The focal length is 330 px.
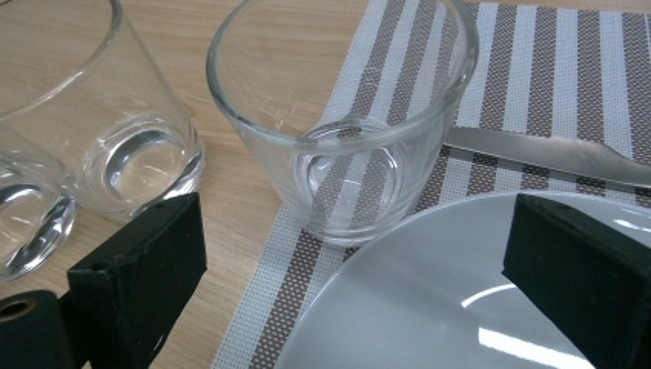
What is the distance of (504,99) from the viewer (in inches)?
7.01

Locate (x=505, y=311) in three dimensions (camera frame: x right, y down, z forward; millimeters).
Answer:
(68, 48, 124)

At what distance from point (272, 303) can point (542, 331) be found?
103 millimetres

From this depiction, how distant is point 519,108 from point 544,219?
0.120 meters

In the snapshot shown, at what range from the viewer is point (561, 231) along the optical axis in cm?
7.2

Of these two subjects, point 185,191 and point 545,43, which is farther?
point 545,43

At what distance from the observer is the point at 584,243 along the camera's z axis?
6.7 centimetres

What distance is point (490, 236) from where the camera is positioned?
0.131m

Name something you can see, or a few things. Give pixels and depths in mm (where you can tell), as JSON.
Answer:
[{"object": "steel knife blade", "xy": [538, 154], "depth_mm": 156}, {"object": "clear glass tumbler", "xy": [346, 131]}]

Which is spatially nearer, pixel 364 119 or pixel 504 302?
pixel 504 302

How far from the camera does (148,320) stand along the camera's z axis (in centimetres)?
6.5

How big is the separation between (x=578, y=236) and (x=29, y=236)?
0.703ft

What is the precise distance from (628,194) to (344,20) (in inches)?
5.62

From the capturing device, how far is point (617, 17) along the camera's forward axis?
0.195 m

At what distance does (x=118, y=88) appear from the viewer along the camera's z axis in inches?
4.45

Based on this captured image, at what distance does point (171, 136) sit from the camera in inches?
5.80

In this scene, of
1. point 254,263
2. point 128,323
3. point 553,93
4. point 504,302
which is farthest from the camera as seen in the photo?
point 553,93

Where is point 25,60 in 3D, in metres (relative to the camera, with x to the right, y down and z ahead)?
(-0.124, -0.051, 0.138)
